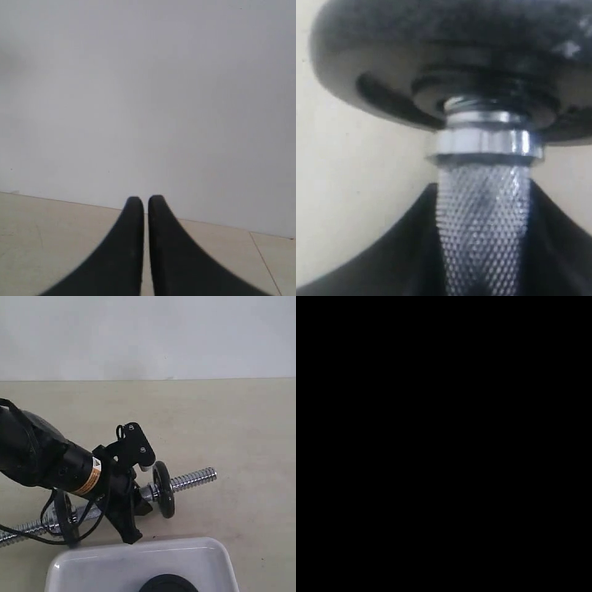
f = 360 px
Of the point at (336,162) and the dumbbell bar at (482,274), the camera is closer to the dumbbell bar at (482,274).
Of the point at (362,198) and the point at (568,276), the camera is closer to the point at (568,276).
Of the point at (297,209) and the point at (491,108), the camera is closer to the point at (491,108).
Of the point at (303,80) and the chrome collar at (486,143), the camera is closer to the chrome collar at (486,143).
